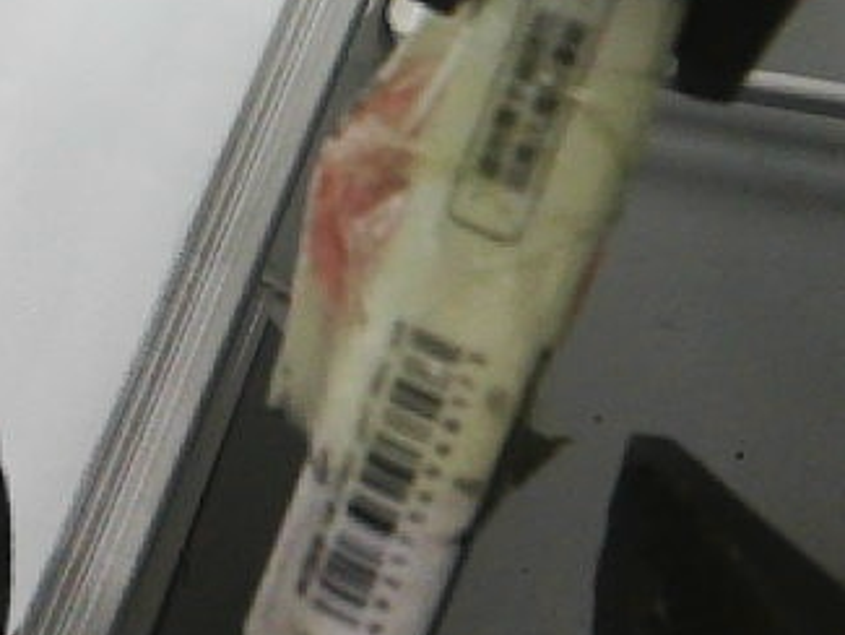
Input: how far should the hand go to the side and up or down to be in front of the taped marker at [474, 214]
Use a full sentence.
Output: In the plane normal to the approach direction, the tool must move to align with the taped marker at [474, 214] by 0.5 inches to the right and 1.3 inches up.
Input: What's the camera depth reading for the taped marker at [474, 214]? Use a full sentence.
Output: The camera's distance to the taped marker at [474, 214] comes out to 3.8 inches.
